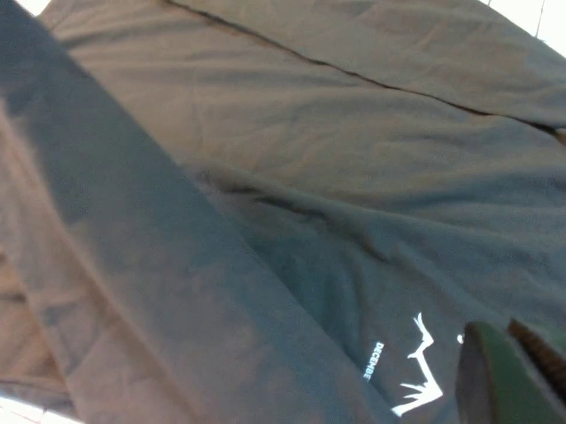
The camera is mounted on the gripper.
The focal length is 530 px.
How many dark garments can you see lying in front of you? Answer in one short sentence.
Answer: There is one dark garment in view.
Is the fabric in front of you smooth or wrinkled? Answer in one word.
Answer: Wrinkled
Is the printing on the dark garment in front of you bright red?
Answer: No, the printing on the dark garment is white.
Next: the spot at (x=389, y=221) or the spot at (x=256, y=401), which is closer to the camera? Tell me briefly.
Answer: Going with the spot at (x=256, y=401).
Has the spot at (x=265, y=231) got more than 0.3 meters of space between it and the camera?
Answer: Yes.
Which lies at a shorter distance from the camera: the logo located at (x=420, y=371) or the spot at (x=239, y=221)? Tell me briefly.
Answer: The logo located at (x=420, y=371) is closer to the camera.
